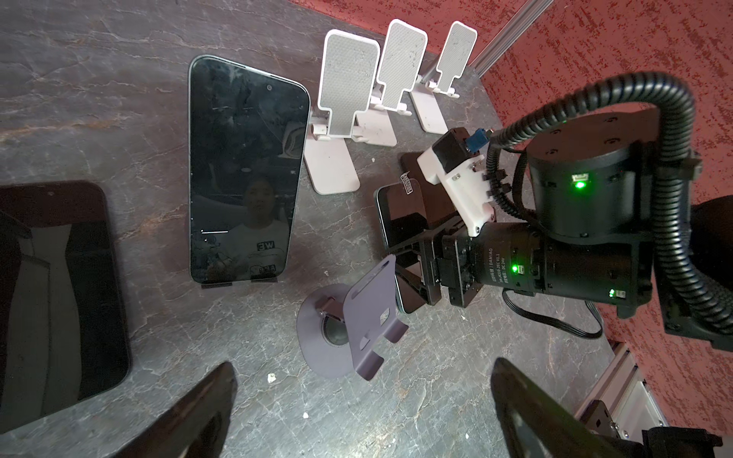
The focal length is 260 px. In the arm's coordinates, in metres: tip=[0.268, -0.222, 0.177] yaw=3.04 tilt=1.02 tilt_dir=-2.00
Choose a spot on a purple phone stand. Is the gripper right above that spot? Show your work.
Purple phone stand: pixel (357, 329)
Spot straight below the gripper: (270, 372)
Error right in the image ≈ 0.043 m
Error up in the image ≈ 0.025 m
Image right, in the arm's axes = (cos(yaw), sin(yaw)) = (cos(3.04), sin(3.04)) = (-0.995, 0.101)
Image up, in the arm's axes = (-sin(yaw), cos(yaw)) = (-0.101, -0.995)
Move = error right × image right + error up × image up = 0.043 × (-0.995, 0.101) + 0.025 × (-0.101, -0.995) = (-0.045, -0.021) m
Goal = tip + move = (0.268, -0.222) + (-0.045, -0.021) = (0.223, -0.243) m
Distance to move = √((-0.045)² + (-0.021)²) = 0.050 m
Lined up (within 0.02 m)? 0.050 ≥ 0.02, so no
